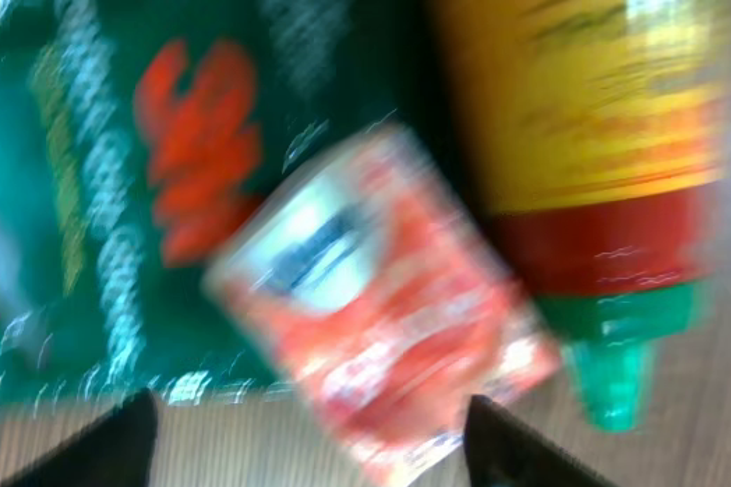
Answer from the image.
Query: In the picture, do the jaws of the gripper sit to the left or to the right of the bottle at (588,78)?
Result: Left
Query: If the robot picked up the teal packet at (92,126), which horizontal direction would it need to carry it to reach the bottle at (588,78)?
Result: Right
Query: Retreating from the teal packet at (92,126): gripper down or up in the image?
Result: Down
